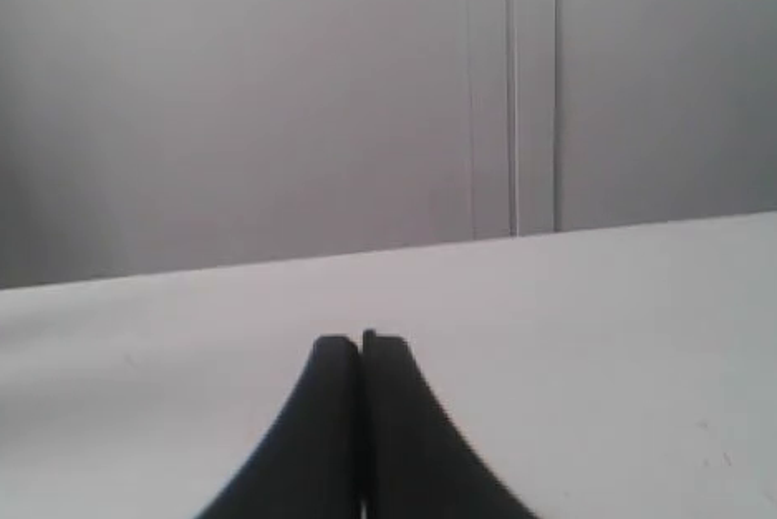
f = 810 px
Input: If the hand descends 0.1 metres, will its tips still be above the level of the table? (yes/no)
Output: Yes.
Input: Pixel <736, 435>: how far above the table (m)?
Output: It's 0.000 metres up.
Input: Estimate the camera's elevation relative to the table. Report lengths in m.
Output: The camera is at 0.299 metres.
